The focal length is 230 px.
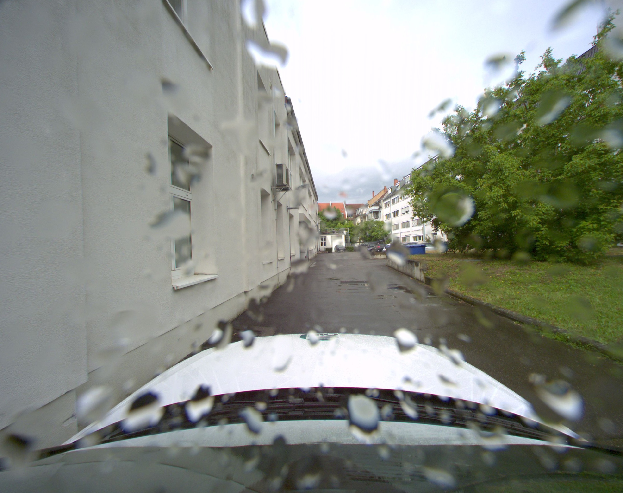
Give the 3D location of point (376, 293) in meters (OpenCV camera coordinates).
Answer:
(1.92, 1.53, 7.46)

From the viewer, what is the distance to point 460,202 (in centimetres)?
942

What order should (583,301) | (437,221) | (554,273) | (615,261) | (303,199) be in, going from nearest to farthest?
1. (583,301)
2. (554,273)
3. (615,261)
4. (437,221)
5. (303,199)

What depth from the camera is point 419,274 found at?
9589mm

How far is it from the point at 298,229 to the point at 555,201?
1231 cm

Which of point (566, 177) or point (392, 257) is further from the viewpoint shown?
point (392, 257)

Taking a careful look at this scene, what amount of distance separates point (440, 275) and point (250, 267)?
693 cm

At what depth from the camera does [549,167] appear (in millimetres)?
8036

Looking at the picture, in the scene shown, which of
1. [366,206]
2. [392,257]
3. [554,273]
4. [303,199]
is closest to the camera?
[554,273]

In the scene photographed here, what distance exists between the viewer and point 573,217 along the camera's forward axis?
825cm

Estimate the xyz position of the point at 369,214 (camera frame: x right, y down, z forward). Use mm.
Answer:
(16765, -9621, 73245)

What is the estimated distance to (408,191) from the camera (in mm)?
11691

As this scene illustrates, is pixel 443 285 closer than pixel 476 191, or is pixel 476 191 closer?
pixel 443 285

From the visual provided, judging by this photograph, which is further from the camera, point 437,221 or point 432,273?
point 437,221

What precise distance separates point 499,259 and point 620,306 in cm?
475

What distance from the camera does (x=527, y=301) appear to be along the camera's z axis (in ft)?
17.3

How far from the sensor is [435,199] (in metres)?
9.91

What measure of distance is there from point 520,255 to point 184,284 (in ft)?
38.0

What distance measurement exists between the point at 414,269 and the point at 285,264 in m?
5.68

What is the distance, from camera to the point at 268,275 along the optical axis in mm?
7583

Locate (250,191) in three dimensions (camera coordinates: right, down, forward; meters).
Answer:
(-1.64, -1.34, 5.86)

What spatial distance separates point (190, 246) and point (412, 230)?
47.5 m

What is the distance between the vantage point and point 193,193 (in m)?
4.18
